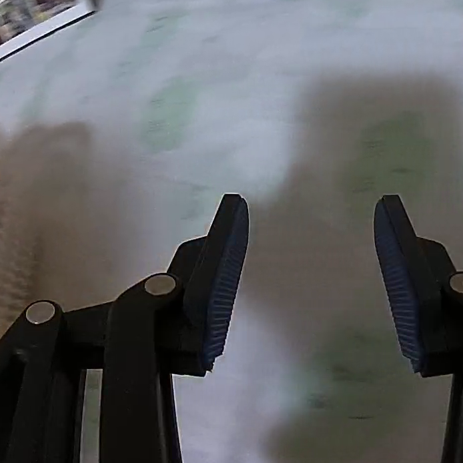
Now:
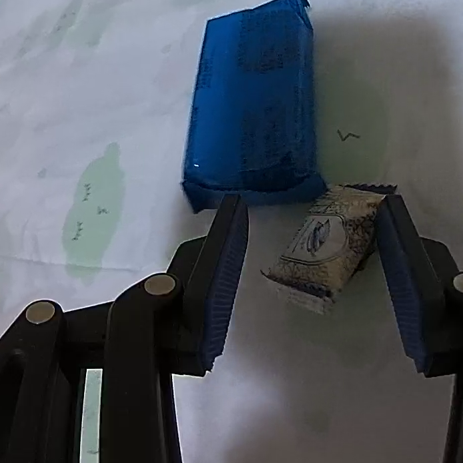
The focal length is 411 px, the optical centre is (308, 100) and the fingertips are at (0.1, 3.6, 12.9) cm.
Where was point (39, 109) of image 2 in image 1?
[282, 55]
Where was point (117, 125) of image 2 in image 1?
[412, 96]
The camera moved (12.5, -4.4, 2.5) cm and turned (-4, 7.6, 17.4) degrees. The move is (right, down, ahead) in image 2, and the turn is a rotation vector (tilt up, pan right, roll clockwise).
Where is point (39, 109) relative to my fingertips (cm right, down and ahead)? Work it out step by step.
Match in image 1: (282, 55)
Lens distortion: too large to triangulate
Depth ≈ 24.6 cm
Right of the camera ≈ -19.1 cm
Down from the camera ≈ 0.6 cm
Offset = (right, down, depth) − fingertips = (-19.1, 0.6, 24.6) − (0.1, 3.6, 12.9) = (-19.2, -3.0, 11.7) cm
Would closing now pinch that exact spot? no
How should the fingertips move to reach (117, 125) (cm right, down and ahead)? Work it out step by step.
Match in image 1: (412, 96)
Lens distortion: too large to triangulate
Depth ≈ 20.3 cm
Right of the camera ≈ -10.2 cm
Down from the camera ≈ 1.3 cm
Offset = (right, down, depth) − fingertips = (-10.2, 1.3, 20.3) − (0.1, 3.6, 12.9) = (-10.3, -2.3, 7.4) cm
Would closing now pinch that exact spot? no
